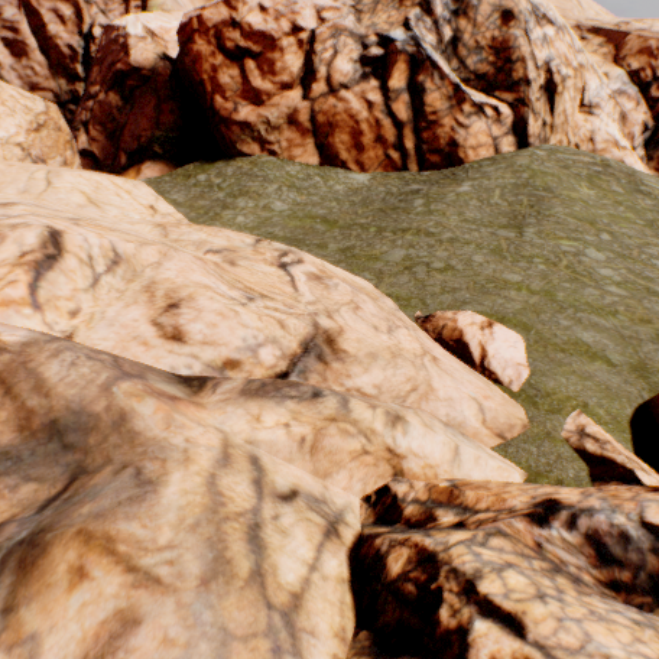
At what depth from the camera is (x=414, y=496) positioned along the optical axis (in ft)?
21.6

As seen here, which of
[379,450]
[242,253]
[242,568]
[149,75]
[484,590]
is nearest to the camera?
[484,590]

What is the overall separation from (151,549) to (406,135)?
33.1 metres

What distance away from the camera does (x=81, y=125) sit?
38870mm

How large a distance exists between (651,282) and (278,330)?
16.0 metres

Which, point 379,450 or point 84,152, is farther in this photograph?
point 84,152

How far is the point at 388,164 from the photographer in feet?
109

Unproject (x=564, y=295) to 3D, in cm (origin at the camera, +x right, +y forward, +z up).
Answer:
(858, 1656, 125)

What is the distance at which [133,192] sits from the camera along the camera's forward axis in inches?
725

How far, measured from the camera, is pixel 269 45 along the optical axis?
106 ft

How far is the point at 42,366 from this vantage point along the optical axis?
20.8 feet

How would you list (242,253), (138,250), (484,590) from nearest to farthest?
(484,590), (138,250), (242,253)

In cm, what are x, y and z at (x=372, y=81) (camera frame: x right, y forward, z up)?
(300, 3155, 1725)

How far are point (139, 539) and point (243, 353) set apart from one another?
17.2 ft

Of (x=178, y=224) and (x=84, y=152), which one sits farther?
(x=84, y=152)

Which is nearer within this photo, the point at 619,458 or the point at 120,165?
the point at 619,458

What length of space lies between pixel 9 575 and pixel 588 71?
5478 centimetres

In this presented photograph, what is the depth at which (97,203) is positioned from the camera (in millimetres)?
16386

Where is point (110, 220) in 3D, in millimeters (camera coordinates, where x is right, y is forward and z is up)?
(-6810, 14575, 3426)

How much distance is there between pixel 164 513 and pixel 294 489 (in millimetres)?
2035

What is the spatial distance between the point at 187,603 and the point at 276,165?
101 feet

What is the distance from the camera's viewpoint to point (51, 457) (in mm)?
5598

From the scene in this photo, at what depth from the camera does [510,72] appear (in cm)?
3301
